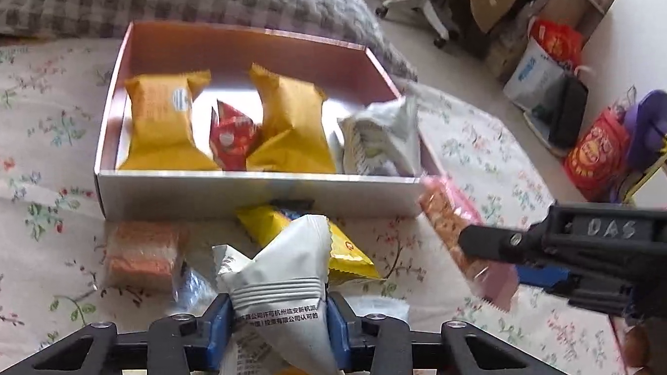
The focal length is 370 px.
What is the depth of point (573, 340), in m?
0.277
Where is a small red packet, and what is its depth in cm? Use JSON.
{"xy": [231, 134], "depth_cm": 25.4}
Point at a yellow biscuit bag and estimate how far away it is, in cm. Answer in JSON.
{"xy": [345, 257], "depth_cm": 20.7}
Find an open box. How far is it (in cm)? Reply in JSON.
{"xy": [251, 195], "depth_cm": 23.2}
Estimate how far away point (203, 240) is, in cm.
23.8
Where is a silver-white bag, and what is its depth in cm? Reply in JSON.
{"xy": [380, 140], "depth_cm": 27.9}
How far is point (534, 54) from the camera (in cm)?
129.0
